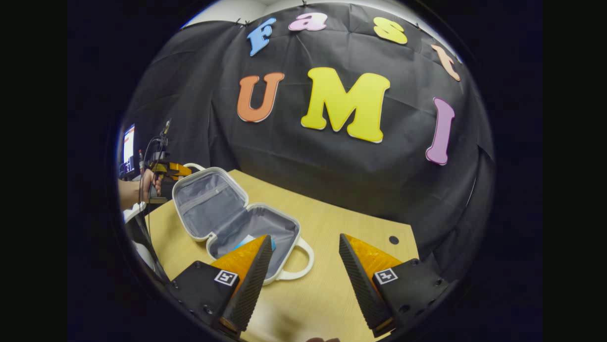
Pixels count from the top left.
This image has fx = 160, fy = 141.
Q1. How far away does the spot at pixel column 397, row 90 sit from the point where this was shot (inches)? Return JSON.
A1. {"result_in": 21.1}

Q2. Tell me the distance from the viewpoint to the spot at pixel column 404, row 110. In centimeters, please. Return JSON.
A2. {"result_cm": 55.3}

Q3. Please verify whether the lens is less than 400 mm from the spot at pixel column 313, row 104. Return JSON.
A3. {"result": false}

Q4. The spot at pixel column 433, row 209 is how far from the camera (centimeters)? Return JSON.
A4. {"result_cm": 61.1}

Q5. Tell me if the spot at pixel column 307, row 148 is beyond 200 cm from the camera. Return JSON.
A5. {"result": false}

